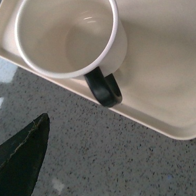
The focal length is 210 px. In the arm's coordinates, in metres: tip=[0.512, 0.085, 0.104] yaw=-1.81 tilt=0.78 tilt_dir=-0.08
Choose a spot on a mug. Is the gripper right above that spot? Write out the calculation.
Mug: at (69, 25)
Spot straight below the gripper: (142, 122)
Error right in the image ≈ -0.089 m
Error up in the image ≈ 0.115 m
Image right, in the arm's axes = (cos(yaw), sin(yaw)) = (cos(-1.81), sin(-1.81)) = (-0.237, -0.972)
Image up, in the arm's axes = (-sin(yaw), cos(yaw)) = (0.972, -0.237)
Move = error right × image right + error up × image up = -0.089 × (-0.237, -0.972) + 0.115 × (0.972, -0.237) = (0.133, 0.059) m
Goal = tip + move = (0.512, 0.085) + (0.133, 0.059) = (0.645, 0.144) m
Distance to move = √(0.133² + 0.059²) = 0.145 m
Lined up (within 0.02 m)? 0.145 ≥ 0.02, so no
